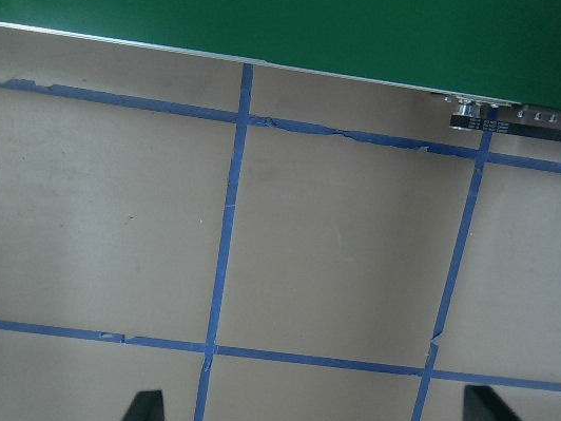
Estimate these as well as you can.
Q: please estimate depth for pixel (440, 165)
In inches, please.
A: About 18.9 inches.
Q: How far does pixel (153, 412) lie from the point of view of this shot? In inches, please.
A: About 5.2 inches.
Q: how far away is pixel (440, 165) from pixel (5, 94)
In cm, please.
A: About 41.4 centimeters.
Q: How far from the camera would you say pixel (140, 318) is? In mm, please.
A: About 499 millimeters.
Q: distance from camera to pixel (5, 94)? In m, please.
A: About 0.444 meters.
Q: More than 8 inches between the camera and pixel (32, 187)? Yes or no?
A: Yes.
